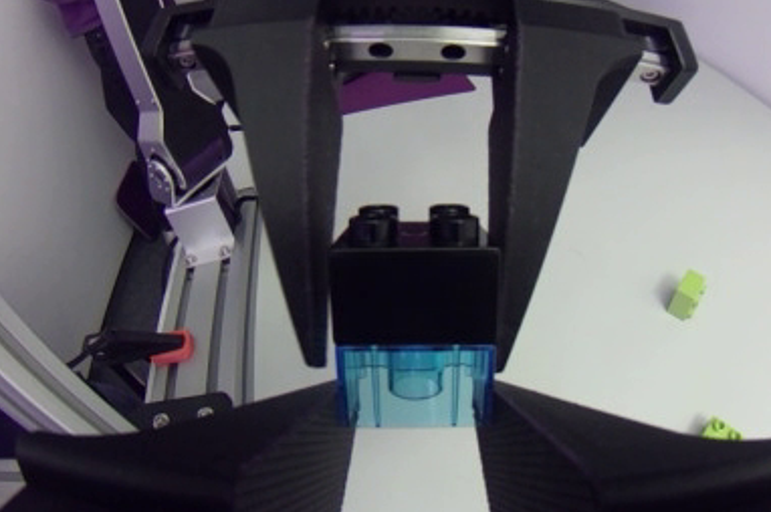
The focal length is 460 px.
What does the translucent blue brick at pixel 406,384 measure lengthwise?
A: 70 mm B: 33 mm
B: 33 mm
